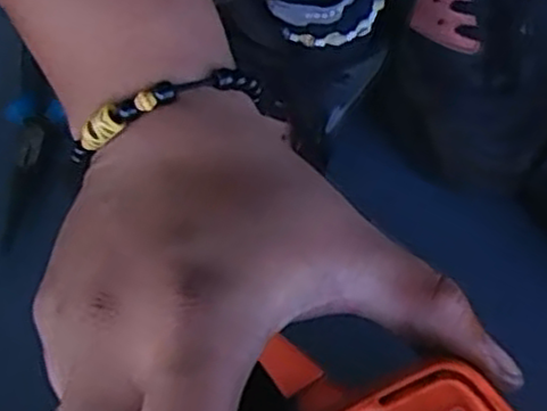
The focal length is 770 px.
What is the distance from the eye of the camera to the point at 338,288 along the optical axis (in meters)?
0.229

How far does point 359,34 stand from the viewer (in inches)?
16.20

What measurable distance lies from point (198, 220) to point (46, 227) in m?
0.253

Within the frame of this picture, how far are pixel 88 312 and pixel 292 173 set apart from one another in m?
0.074

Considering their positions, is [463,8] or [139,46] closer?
[139,46]

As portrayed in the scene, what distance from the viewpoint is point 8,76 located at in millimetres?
498

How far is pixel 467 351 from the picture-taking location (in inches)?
8.85

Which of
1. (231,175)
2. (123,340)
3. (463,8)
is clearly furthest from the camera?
(463,8)

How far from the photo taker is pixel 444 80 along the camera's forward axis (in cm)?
45.2

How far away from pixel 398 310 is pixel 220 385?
61 mm

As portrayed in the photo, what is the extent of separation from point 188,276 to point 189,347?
2.0cm

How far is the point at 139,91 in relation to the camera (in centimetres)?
24.5

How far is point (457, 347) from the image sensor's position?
225 millimetres

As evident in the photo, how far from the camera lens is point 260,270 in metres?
0.217

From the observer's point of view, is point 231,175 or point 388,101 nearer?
point 231,175

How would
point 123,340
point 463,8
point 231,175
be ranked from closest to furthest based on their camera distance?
point 123,340, point 231,175, point 463,8

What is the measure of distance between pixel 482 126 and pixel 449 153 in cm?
2.4

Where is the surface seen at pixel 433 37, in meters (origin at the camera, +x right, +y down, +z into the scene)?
(0.093, -0.098, 0.442)

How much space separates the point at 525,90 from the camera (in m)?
0.457

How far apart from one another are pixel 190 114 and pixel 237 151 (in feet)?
0.067

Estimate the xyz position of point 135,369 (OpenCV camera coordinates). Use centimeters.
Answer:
(-3.6, 4.2, 20.5)

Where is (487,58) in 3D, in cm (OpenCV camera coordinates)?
(12.3, -8.5, 44.2)

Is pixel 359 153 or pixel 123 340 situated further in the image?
pixel 359 153
